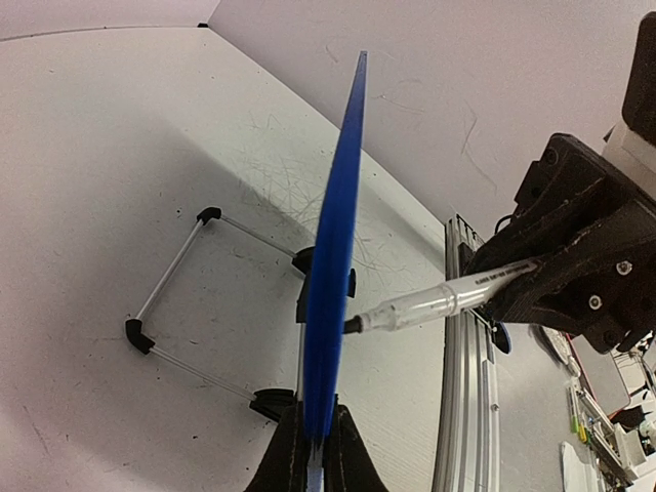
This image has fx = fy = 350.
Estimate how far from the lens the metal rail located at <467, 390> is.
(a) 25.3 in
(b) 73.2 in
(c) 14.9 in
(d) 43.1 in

(c) 14.9 in

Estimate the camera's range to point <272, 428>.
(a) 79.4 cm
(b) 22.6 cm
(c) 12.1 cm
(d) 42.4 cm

(b) 22.6 cm

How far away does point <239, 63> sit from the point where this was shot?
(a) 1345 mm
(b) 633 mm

(b) 633 mm

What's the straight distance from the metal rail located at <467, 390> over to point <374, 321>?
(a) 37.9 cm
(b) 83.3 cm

(a) 37.9 cm

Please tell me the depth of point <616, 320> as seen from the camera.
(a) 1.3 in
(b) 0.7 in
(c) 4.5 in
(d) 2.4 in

(c) 4.5 in

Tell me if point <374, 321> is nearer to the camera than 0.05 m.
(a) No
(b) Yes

(a) No

